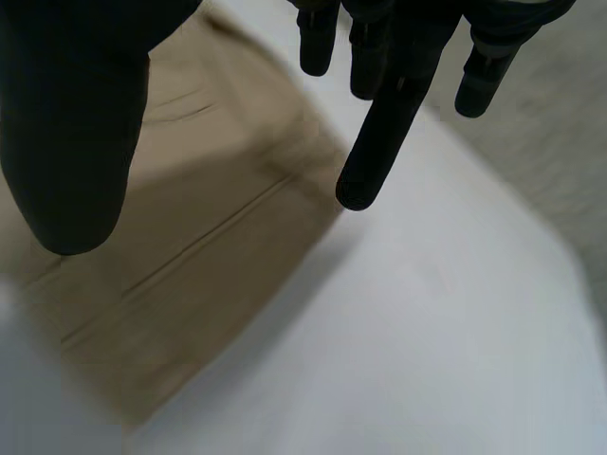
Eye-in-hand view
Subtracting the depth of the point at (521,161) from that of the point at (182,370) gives -44.0 centimeters.
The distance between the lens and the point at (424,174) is 42.3 centimeters.
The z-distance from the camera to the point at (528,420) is 26.3 centimeters.
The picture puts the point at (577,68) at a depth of 51.5 centimeters.
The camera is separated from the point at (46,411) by 12.3 centimeters.
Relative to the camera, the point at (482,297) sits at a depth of 33.1 centimeters.
